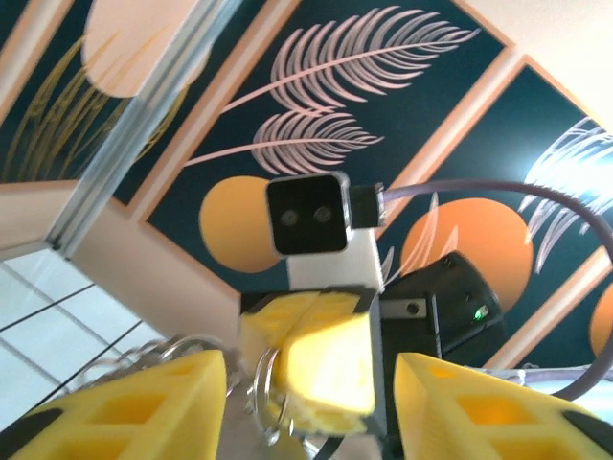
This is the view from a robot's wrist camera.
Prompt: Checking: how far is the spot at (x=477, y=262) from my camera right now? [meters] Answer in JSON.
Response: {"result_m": 0.669}

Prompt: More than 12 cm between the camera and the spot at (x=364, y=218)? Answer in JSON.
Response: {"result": true}

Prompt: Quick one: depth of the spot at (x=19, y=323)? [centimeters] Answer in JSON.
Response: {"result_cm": 47.6}

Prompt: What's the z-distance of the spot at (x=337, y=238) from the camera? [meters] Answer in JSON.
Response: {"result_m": 0.196}

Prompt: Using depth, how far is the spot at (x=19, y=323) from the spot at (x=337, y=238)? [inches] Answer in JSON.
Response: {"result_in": 19.1}

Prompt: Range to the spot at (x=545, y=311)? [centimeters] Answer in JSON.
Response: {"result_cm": 67.7}

